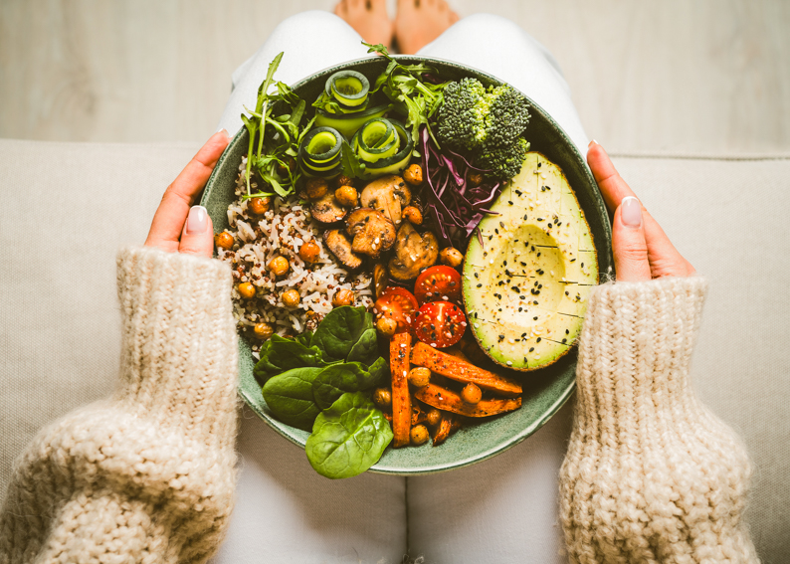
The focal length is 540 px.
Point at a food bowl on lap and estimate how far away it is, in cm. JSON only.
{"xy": [536, 381], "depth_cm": 29.7}
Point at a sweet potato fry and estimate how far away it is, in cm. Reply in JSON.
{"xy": [400, 388], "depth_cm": 28.4}
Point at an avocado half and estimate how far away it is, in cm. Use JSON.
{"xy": [530, 270], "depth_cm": 29.3}
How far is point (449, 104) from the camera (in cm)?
27.6
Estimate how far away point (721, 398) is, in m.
0.344
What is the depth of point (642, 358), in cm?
26.5
